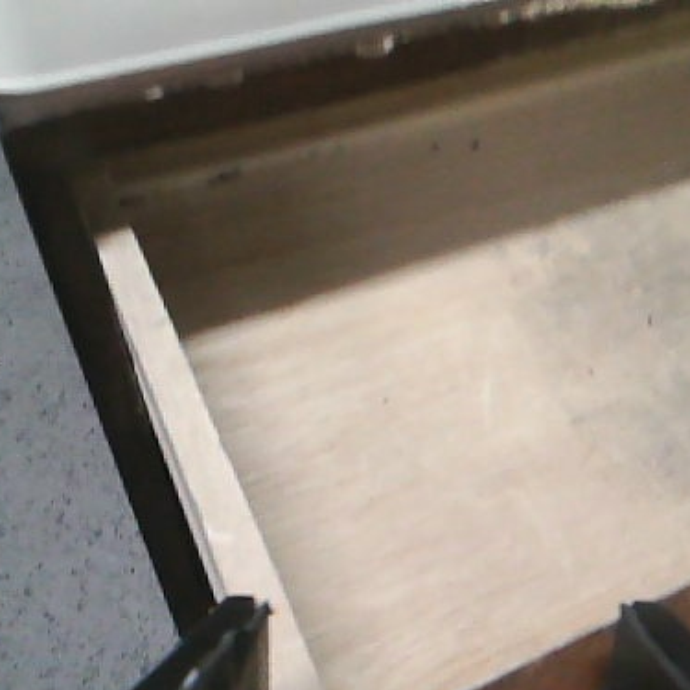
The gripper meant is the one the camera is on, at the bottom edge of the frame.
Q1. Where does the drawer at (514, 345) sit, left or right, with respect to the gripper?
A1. right

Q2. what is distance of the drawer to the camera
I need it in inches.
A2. 10.7

